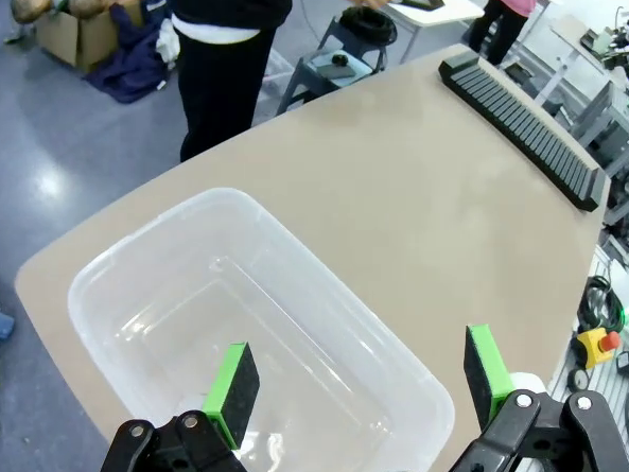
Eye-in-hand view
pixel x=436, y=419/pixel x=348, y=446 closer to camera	Pixel x=436, y=419
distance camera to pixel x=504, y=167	70.6cm
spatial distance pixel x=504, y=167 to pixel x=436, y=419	56.6cm
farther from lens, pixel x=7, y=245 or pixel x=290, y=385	Pixel x=7, y=245
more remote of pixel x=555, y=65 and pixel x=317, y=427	Pixel x=555, y=65
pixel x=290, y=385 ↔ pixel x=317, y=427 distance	5.5cm
